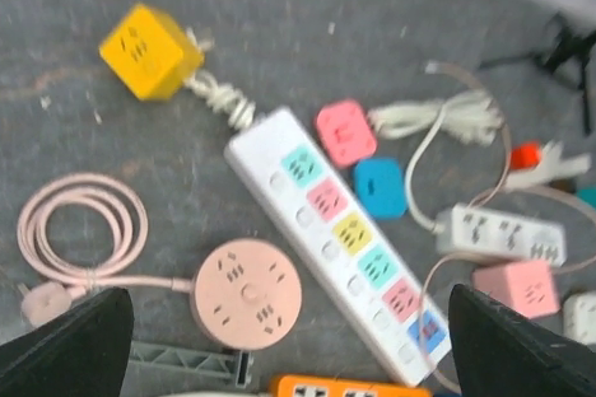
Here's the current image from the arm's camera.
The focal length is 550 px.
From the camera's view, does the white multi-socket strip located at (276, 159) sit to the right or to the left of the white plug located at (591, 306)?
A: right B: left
B
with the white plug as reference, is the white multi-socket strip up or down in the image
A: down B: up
B
